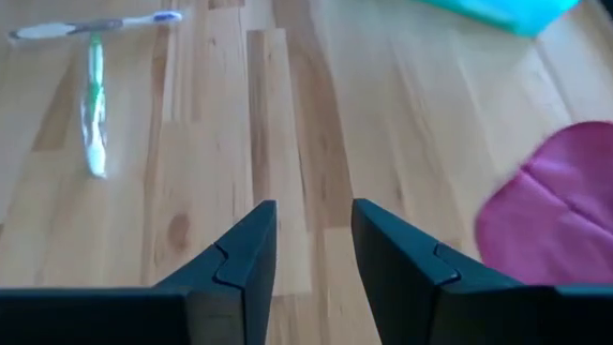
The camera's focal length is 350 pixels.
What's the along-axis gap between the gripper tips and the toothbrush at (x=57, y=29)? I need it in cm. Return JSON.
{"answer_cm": 32.8}
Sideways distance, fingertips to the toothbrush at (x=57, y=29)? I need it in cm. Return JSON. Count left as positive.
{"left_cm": 27.8}
